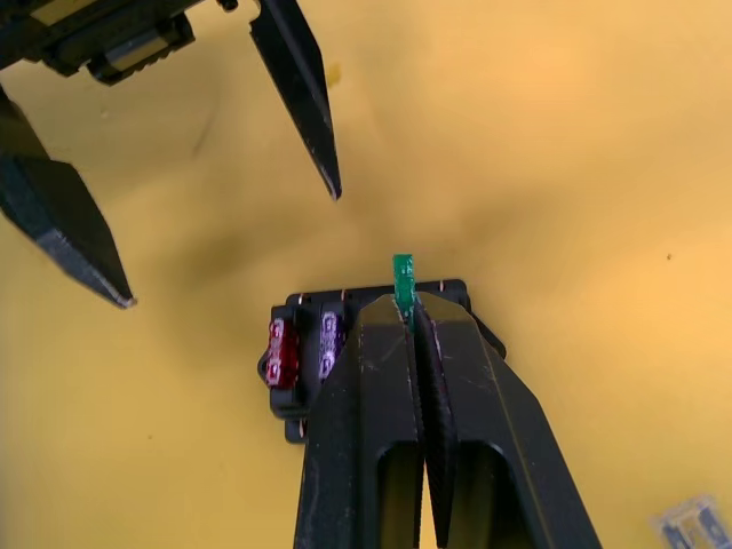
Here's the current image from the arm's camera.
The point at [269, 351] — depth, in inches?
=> Approx. 5.7 in
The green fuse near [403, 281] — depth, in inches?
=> Approx. 3.8 in
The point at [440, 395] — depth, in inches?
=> Approx. 2.6 in
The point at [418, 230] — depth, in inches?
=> Approx. 6.7 in
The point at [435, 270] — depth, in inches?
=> Approx. 6.4 in
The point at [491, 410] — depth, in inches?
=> Approx. 2.5 in
